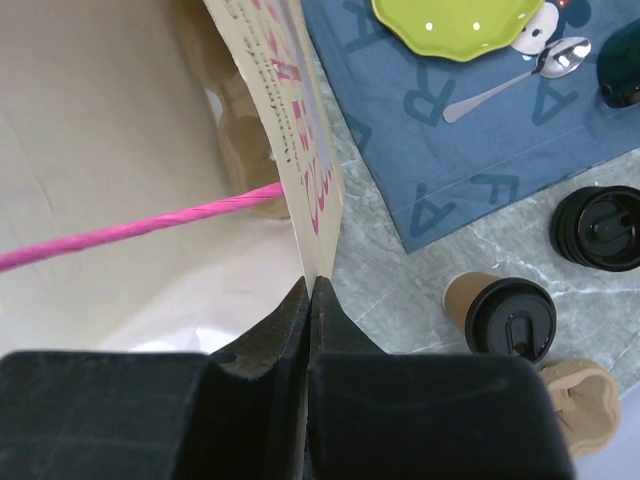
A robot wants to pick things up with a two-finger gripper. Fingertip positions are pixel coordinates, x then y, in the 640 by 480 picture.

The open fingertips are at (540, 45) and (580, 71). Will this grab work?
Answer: Yes

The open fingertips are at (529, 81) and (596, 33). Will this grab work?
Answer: Yes

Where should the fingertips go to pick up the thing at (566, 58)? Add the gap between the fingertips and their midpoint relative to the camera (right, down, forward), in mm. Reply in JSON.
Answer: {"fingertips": [[549, 84], [578, 29]], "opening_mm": 63, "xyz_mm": [254, -194, 418]}

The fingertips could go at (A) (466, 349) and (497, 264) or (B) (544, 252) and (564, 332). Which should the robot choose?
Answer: A

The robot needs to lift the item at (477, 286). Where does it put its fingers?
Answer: [[492, 271], [510, 352]]

